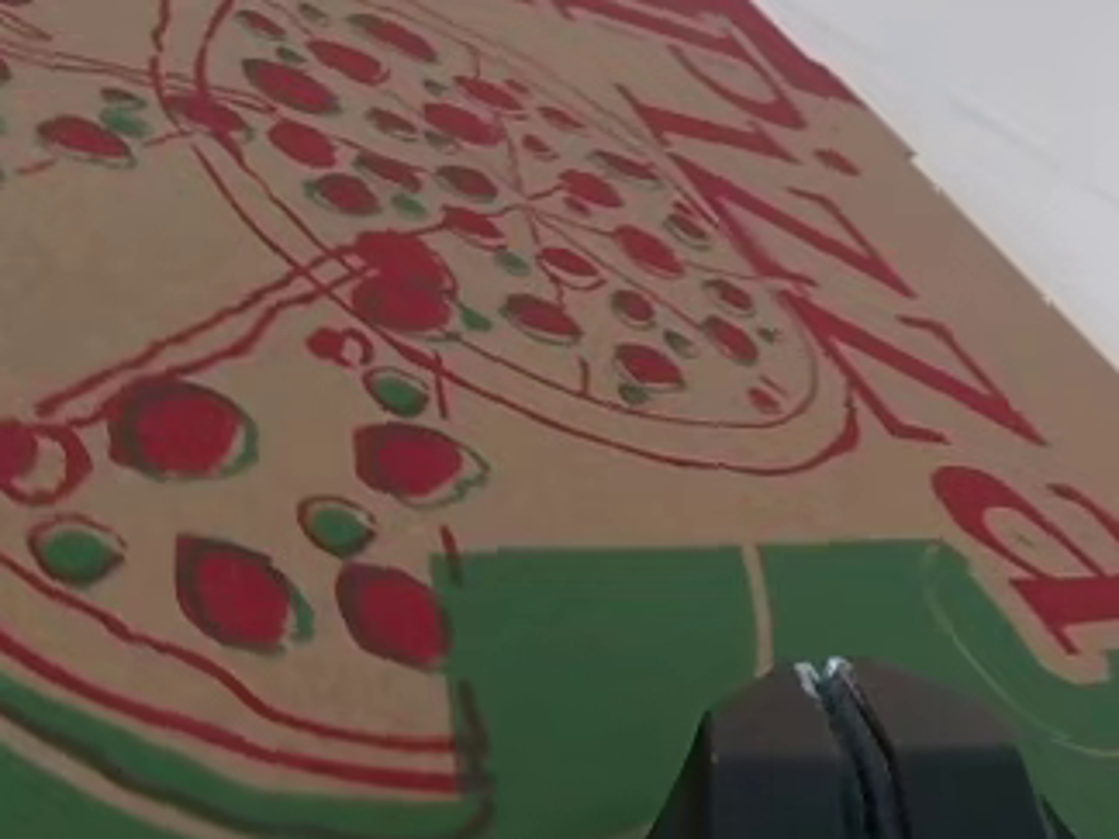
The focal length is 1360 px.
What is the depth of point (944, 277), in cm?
20.4
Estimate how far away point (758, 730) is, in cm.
8.3
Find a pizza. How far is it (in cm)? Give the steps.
Pixel: (523, 253)
Edges: (164, 10), (830, 454)
Span in the image = √((830 − 164)² + (454 − 10)²) = 800 px
Actual span ≈ 9.3 cm
Depth = focal length × actual span ÷ span in the image = 1360 × 9.3 ÷ 800 = 15.8 cm
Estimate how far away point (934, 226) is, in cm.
22.0
